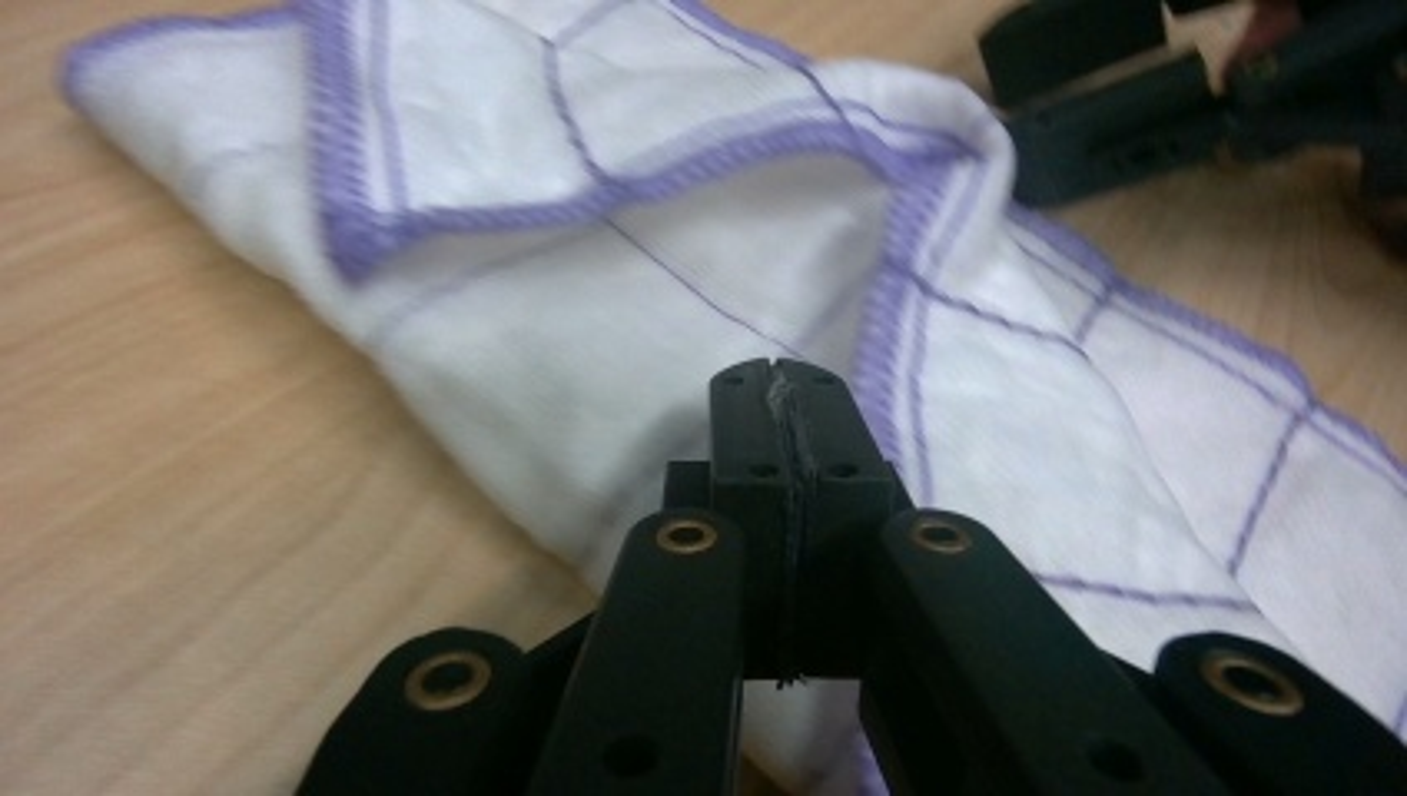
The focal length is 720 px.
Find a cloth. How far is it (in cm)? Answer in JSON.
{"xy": [589, 203], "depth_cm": 12.2}
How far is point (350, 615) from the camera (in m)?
0.106
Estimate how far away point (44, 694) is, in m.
0.095
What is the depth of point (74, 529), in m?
0.105
